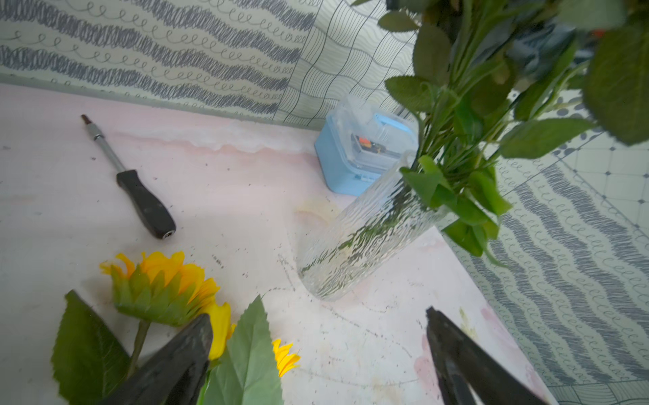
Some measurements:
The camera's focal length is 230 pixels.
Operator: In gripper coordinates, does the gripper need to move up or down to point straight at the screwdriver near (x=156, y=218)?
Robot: Down
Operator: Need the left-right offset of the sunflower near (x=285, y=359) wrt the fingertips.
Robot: Left by 1.2 in
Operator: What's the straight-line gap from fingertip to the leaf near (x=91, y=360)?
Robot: Roughly 6.9 in
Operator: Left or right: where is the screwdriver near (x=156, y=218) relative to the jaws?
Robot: Left
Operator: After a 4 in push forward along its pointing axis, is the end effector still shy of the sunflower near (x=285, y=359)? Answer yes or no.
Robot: No
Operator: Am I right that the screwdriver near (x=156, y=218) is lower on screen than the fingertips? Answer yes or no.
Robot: No
